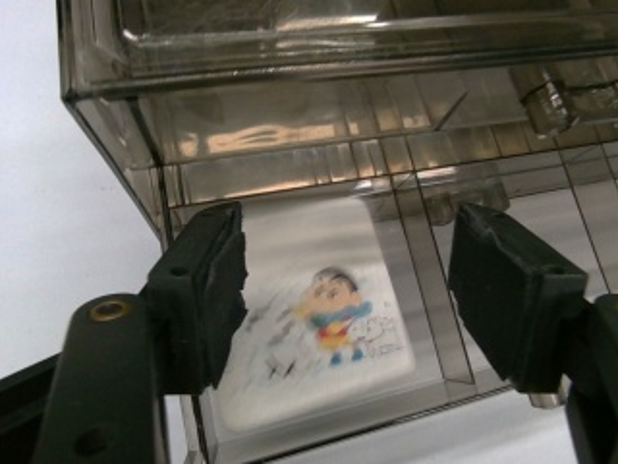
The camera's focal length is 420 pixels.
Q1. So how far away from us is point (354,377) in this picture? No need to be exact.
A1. Point (354,377) has a depth from the camera of 120mm.

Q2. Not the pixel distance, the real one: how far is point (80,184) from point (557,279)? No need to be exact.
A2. In the real scene, point (80,184) and point (557,279) are separated by 166mm, point to point.

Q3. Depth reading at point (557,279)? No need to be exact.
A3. By my estimate, point (557,279) is 68mm from the camera.

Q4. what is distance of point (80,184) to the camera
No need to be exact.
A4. From where the picture was taken, point (80,184) is about 167mm away.

